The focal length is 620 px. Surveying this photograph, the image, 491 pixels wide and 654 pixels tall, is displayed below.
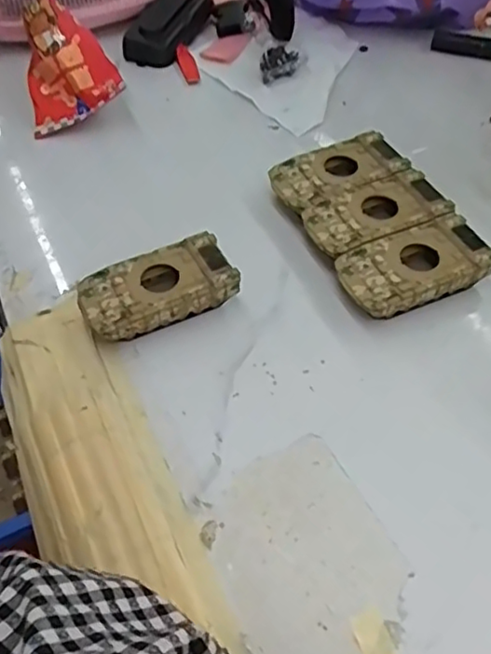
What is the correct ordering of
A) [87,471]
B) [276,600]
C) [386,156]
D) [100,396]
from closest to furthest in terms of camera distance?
[276,600] → [87,471] → [100,396] → [386,156]

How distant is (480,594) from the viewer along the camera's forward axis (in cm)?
29.4

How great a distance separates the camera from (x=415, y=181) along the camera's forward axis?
17.53 inches

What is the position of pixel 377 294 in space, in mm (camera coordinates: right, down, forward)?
(81, -19, 384)

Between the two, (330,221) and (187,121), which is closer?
(330,221)

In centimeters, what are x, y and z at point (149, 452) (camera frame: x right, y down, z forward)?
(-5.3, 7.0, 33.7)

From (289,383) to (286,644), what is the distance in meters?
0.14

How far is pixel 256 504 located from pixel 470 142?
0.36 m

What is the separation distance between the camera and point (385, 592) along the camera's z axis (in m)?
0.29

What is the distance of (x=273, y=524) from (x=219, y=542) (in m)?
0.03

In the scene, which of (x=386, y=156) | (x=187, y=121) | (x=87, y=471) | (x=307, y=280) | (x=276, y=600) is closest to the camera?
(x=276, y=600)

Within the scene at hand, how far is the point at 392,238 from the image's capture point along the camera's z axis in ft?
1.35

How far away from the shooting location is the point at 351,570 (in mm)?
301

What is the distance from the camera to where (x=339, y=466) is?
336mm

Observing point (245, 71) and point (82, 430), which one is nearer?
point (82, 430)

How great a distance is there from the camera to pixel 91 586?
21.2 centimetres

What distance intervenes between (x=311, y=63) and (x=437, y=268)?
274 mm

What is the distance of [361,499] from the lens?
0.32 metres

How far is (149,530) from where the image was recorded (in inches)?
11.97

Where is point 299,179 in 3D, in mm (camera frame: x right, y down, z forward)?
(38, -106, 451)

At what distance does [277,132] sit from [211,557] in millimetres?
357

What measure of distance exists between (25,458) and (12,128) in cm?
32.8

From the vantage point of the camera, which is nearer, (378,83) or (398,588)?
(398,588)
